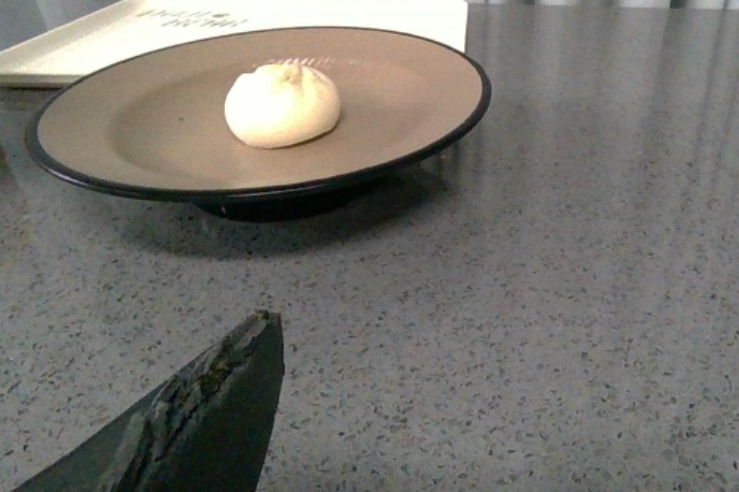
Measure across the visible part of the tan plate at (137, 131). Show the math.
Actual size ≈ 21.6 cm
Endpoints: (28, 141), (490, 90)
Apparent size = √((490 - 28)² + (141 - 90)²) = 465 px
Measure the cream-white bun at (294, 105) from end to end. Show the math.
Actual size ≈ 5.8 cm
Endpoints: (225, 105), (340, 105)
Apparent size = 340 - 225 = 115 px
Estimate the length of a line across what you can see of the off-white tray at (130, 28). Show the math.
Actual size ≈ 41.7 cm
Endpoints: (8, 49), (466, 9)
Apparent size = √((466 - 8)² + (49 - 9)²) = 460 px
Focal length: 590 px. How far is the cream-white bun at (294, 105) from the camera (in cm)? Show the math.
Distance = focal length · actual size / apparent size = 590 · 5.8 / 115 = 29.8 cm
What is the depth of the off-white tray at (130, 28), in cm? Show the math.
Distance = focal length · actual size / apparent size = 590 · 41.7 / 460 = 53.5 cm
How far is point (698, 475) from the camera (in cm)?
16.3
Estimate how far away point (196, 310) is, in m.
0.221
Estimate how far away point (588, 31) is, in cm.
59.3
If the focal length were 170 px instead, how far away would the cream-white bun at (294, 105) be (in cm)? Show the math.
Distance = focal length · actual size / apparent size = 170 · 5.8 / 115 = 8.6 cm
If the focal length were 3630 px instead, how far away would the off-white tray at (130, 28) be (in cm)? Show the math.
Distance = focal length · actual size / apparent size = 3630 · 41.7 / 460 = 329.1 cm
